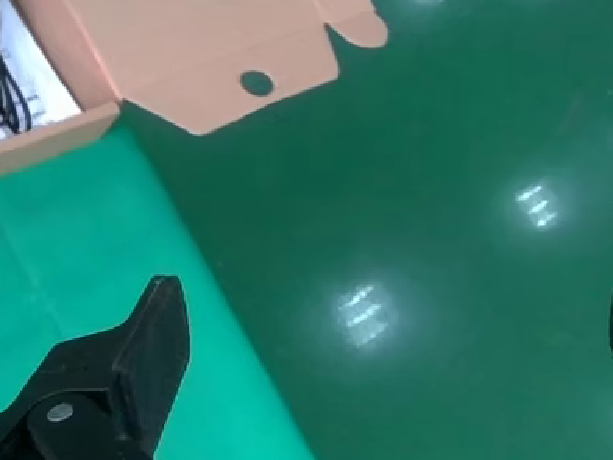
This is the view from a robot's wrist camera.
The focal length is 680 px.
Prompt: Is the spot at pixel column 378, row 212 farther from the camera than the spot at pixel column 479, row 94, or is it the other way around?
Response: The spot at pixel column 479, row 94.

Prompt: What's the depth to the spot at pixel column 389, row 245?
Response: 54.8cm.

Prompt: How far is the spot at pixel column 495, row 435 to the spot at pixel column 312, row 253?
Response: 21.8cm.

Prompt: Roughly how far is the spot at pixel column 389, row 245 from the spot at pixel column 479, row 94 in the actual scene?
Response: 19.1cm.

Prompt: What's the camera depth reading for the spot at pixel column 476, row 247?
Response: 58.9cm.

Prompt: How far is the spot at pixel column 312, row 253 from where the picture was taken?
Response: 51.6cm.

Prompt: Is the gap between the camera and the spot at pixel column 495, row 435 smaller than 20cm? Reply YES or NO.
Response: NO.

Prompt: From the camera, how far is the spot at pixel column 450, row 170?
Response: 59.3cm.

